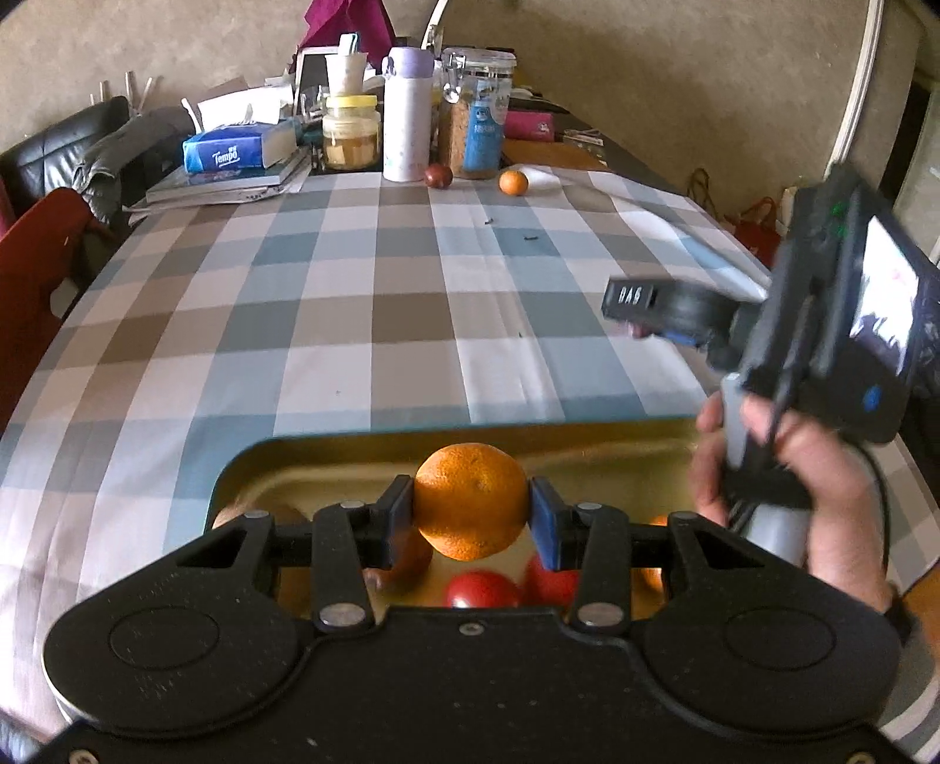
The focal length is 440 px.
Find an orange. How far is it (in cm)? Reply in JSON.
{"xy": [471, 489], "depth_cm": 13.1}
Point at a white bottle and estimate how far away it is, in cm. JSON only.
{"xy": [409, 67], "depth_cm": 44.4}
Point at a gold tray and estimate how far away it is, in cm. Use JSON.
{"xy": [628, 465], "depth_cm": 26.4}
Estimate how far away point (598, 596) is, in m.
0.064
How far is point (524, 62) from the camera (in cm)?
134.2
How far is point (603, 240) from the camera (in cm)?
48.8
